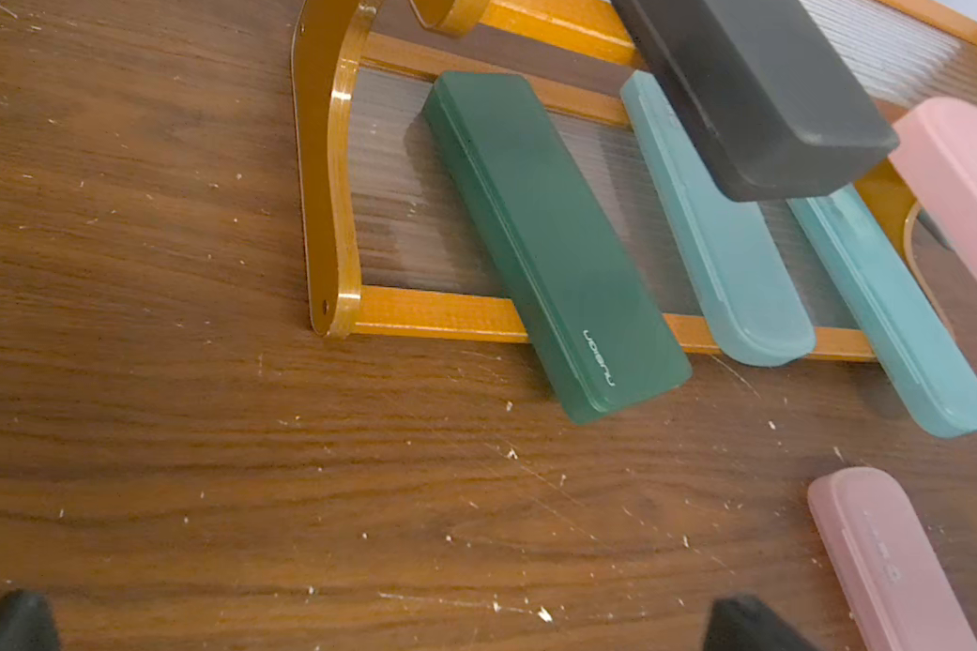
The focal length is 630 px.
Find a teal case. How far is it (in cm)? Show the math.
Position in the image: (615, 359)
Opposite edges: (453, 72), (636, 402)
Apparent size = sqrt((636 - 453)^2 + (402 - 72)^2) = 377 px
Actual size: about 19.2 cm
Distance from the camera = focal length * actual size / apparent size = 630 * 19.2 / 377 = 32.1 cm
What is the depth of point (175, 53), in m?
0.349
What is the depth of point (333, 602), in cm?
24.8
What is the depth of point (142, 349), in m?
0.265
